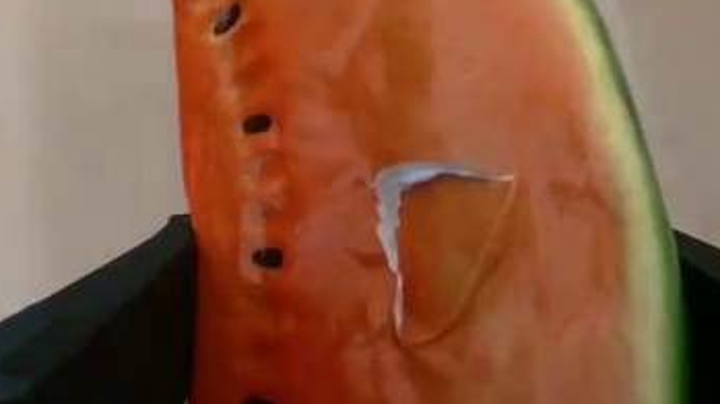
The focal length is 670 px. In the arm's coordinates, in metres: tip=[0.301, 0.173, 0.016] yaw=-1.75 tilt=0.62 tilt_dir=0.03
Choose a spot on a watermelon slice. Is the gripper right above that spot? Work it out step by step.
Watermelon slice: at (440, 349)
Spot straight below the gripper: (424, 242)
Offset right in the image: about 0.003 m
Offset up in the image: about -0.015 m
Image right, in the arm's axes = (cos(yaw), sin(yaw)) = (cos(-1.75), sin(-1.75)) = (-0.178, -0.984)
Image up, in the arm's axes = (-sin(yaw), cos(yaw)) = (0.984, -0.178)
Move = offset right * image right + offset up * image up = 0.003 * (-0.178, -0.984) + (-0.015) * (0.984, -0.178) = (-0.015, 0.000) m
New position = tip + move = (0.301, 0.173) + (-0.015, 0.000) = (0.286, 0.173) m
Distance to move = sqrt((-0.015)^2 + 0.000^2) = 0.015 m
Lined up (within 0.02 m)? 0.015 < 0.02, so yes
